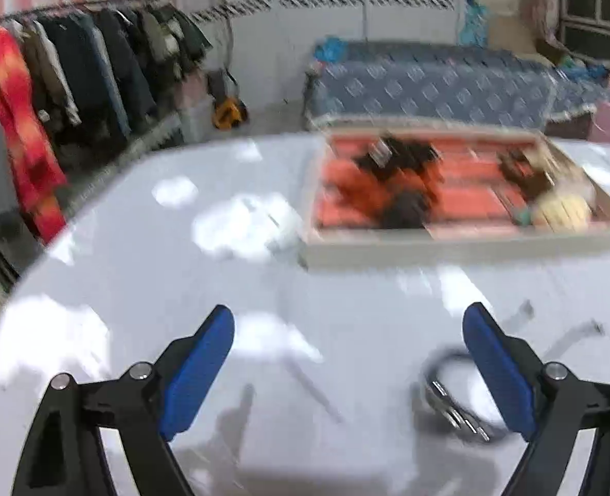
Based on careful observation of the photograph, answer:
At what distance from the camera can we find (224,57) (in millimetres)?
2830

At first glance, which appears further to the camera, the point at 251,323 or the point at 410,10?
the point at 410,10

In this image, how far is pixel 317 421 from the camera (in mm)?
162

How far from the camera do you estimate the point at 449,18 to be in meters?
2.418

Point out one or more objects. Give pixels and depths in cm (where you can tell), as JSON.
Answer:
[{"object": "shallow jewelry tray", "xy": [465, 242], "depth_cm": 21.8}, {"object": "black coiled bracelet", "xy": [454, 405]}]

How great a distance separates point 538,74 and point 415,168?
1607 millimetres

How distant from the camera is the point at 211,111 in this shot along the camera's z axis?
9.241ft

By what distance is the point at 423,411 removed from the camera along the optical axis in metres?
0.155

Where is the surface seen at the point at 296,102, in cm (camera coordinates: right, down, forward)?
(-12.8, -158.7, 323.6)

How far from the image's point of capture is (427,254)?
0.230 m

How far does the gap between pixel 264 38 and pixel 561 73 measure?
2.818 meters

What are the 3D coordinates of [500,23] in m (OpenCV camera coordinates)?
(2.066, -2.426, 2.310)

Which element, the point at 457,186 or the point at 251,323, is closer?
the point at 251,323

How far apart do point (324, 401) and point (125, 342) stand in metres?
0.159

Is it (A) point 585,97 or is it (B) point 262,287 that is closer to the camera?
(B) point 262,287

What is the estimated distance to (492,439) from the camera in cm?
12.8

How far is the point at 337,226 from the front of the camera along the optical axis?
11.63 inches

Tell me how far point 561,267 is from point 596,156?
0.338 meters
